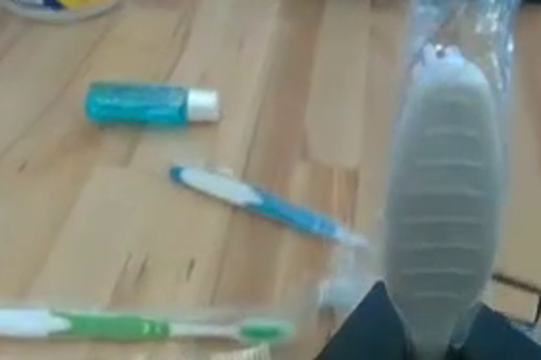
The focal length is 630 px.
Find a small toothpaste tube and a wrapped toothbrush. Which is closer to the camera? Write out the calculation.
Small toothpaste tube: at (149, 102), depth ≈ 44.0 cm
Wrapped toothbrush: at (437, 203), depth ≈ 7.2 cm
Compare the depths: 7.2 < 44.0
Answer: wrapped toothbrush
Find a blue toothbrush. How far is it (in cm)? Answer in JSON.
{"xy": [262, 199], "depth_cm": 39.9}
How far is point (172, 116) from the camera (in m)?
0.44
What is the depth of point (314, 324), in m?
0.34
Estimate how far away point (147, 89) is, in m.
0.45
